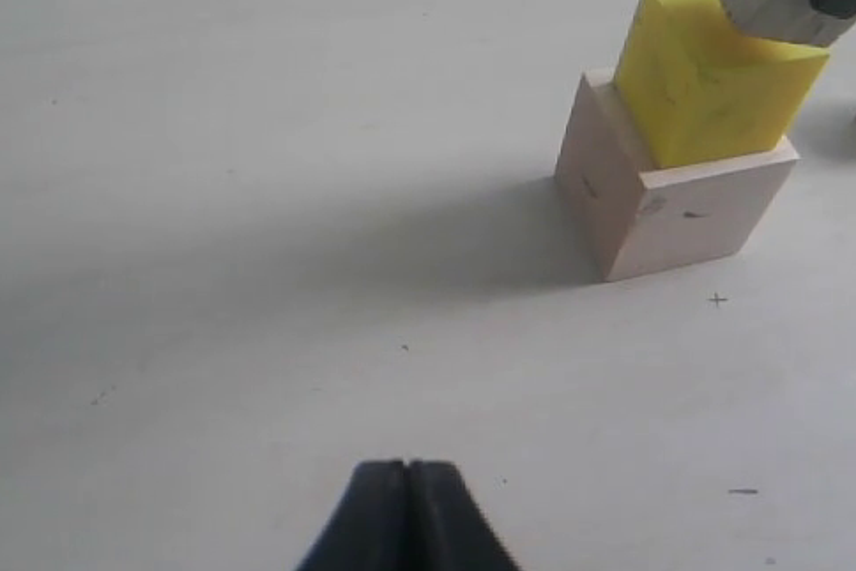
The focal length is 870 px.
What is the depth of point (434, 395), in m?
0.425
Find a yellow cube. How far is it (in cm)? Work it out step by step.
Position in the image: (710, 91)
Edge pixels: (628, 36), (784, 134)
Size in pixels = √((784 - 628)² + (134 - 36)²) = 184 px
True size ≈ 8.4 cm
Depth = focal length · true size / size in pixels = 870 · 8.4 / 184 = 39.7 cm
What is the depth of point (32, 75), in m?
0.538
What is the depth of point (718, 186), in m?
0.415
